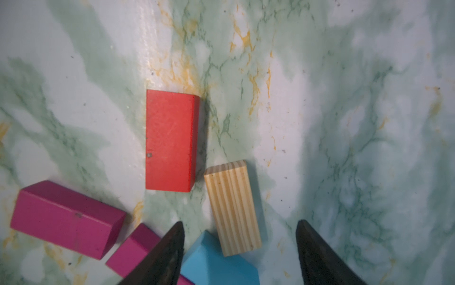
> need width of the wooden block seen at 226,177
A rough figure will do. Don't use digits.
twenty-nine millimetres
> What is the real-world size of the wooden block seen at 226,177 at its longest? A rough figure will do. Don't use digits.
sixty-two millimetres
